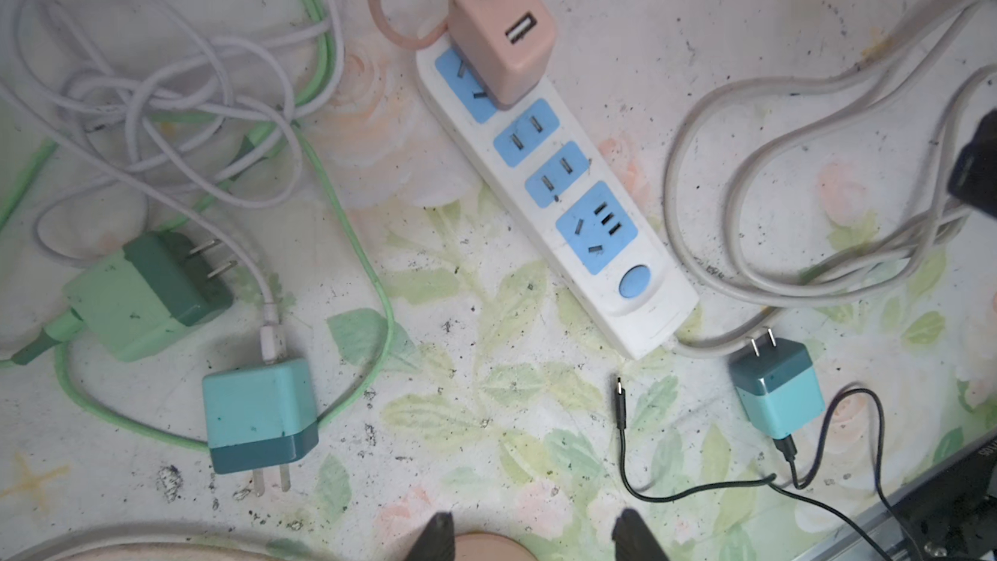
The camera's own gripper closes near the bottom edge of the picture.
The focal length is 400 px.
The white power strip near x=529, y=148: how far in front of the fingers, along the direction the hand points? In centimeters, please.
The white power strip near x=529, y=148 is 15.2 cm ahead.
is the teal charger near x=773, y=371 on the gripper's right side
Yep
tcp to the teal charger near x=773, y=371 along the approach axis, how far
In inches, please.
5.4 in ahead.
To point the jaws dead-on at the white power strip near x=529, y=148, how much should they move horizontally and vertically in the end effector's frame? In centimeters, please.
Move the gripper 0.1 cm to the left and 6.3 cm up.
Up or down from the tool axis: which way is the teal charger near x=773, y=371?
In the gripper's frame, pointing straight at the teal charger near x=773, y=371 requires the gripper to move down.
